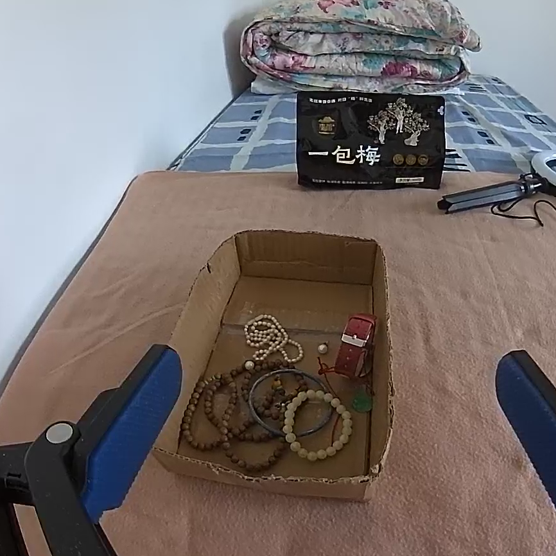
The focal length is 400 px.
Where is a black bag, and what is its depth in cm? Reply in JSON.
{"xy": [371, 142], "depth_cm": 60.4}
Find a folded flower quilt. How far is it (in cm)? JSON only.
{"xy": [359, 40], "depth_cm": 110.3}
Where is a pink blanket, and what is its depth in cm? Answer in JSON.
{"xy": [461, 508], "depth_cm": 23.6}
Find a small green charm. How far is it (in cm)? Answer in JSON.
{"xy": [364, 400], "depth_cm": 31.8}
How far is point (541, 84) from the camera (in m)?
1.573
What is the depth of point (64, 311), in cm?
39.5
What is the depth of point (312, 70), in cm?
113.3
